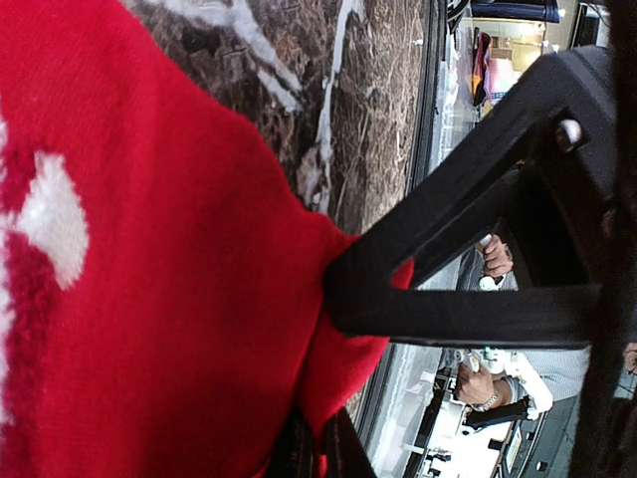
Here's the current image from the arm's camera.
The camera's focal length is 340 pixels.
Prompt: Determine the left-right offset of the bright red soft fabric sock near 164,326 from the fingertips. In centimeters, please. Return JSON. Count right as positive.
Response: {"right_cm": -2.2}

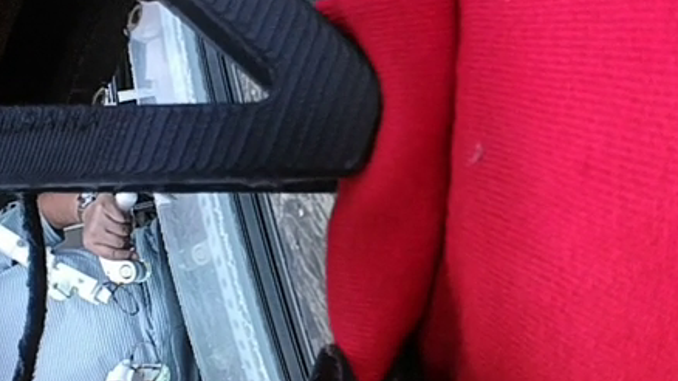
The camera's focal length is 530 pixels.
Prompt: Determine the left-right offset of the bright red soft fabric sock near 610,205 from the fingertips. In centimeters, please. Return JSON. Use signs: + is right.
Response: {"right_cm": 2.4}

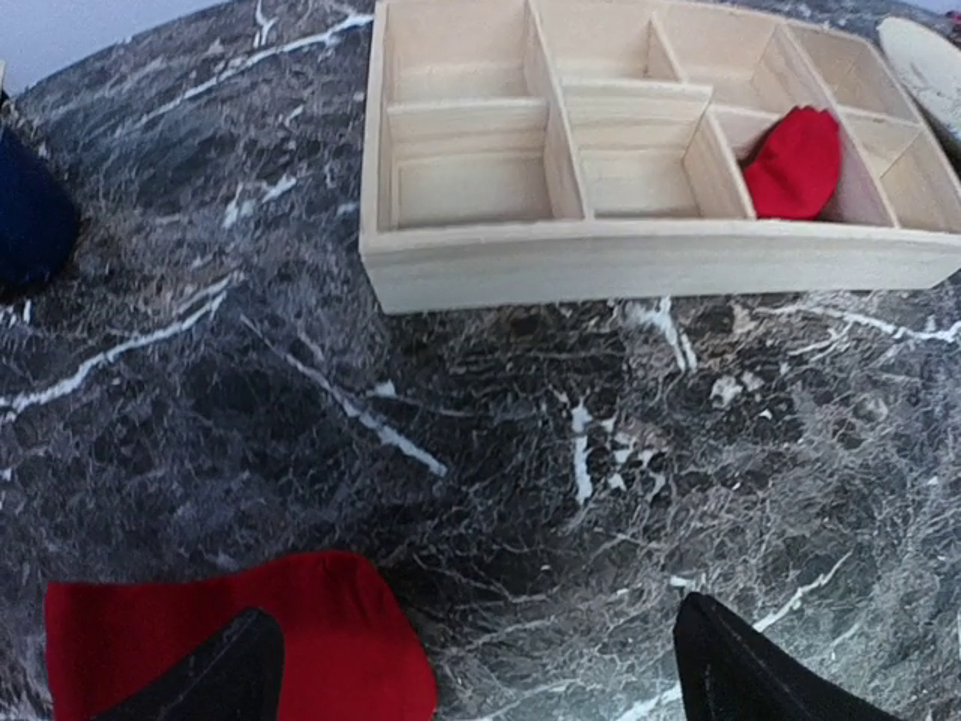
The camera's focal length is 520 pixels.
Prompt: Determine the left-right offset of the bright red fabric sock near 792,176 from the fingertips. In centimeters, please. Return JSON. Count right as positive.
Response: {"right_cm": 15.0}

